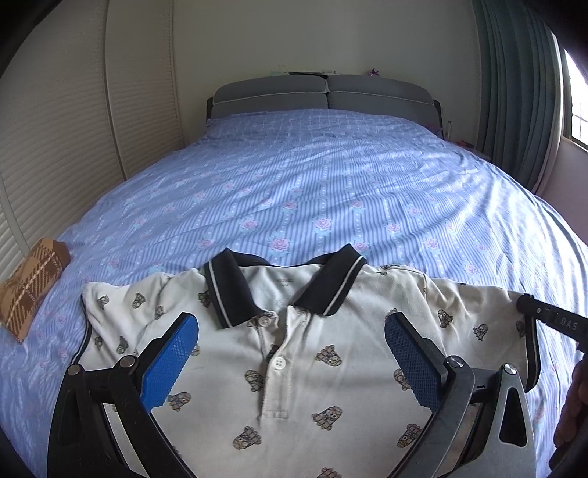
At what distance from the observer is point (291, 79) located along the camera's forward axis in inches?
53.76

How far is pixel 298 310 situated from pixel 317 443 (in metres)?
0.123

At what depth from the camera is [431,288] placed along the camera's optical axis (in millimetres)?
202

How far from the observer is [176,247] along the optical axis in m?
0.292

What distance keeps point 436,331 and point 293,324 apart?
13.7cm

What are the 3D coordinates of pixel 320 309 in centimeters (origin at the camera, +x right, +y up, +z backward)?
(2.7, -5.5, -20.2)

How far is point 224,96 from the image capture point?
1440 millimetres

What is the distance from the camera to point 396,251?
25.8cm

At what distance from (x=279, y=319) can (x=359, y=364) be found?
0.083 meters

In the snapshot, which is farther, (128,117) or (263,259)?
(128,117)

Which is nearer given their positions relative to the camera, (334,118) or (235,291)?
(235,291)

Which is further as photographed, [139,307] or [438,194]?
[438,194]

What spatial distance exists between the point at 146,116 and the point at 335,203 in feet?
5.948

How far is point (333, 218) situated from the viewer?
12.36 inches

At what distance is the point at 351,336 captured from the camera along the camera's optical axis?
0.611 ft

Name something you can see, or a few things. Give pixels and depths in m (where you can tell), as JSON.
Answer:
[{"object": "grey headboard", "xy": [323, 92], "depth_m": 1.369}, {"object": "small cream polo shirt", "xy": [294, 353], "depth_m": 0.178}, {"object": "folded brown plaid cloth", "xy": [31, 287]}, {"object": "blue striped floral bedspread", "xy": [331, 191], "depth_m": 0.400}]

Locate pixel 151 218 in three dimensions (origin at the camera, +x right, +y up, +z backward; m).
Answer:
(-0.277, 0.063, -0.386)

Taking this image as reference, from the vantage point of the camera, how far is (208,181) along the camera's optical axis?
19.53 inches
